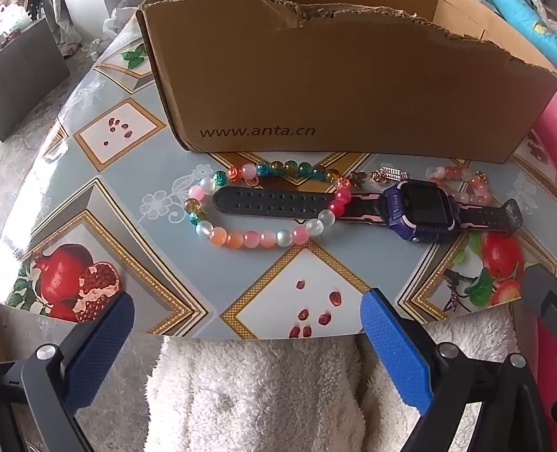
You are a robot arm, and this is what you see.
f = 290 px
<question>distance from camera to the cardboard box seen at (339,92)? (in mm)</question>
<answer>151 mm</answer>
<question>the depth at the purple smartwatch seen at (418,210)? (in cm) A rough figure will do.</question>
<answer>16 cm</answer>
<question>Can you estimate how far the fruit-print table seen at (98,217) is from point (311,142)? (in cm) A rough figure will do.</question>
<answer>16 cm</answer>
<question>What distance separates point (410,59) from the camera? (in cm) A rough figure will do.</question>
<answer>13 cm</answer>
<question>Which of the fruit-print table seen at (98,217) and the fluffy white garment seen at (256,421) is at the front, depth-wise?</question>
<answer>The fluffy white garment</answer>
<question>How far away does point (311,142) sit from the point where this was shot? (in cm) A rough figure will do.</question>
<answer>19 cm</answer>
